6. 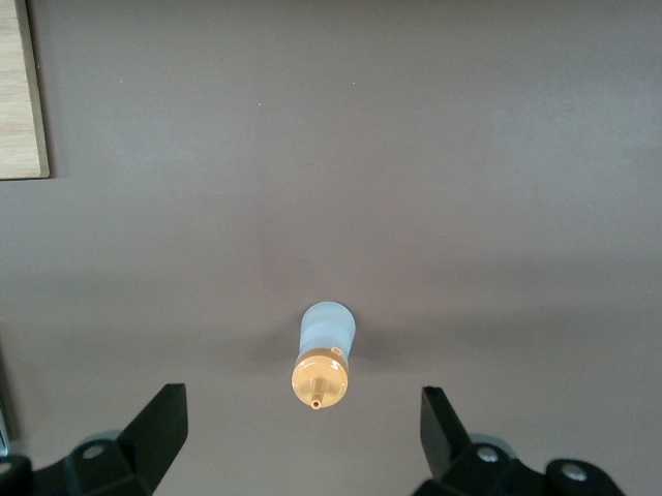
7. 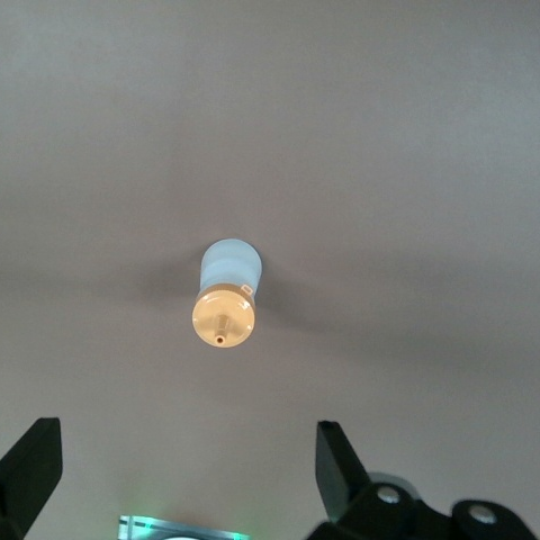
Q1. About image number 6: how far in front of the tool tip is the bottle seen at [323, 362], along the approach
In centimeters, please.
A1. approximately 20.0 cm

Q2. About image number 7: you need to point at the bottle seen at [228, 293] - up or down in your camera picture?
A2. up

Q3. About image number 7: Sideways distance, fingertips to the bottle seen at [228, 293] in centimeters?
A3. right 1.9 cm

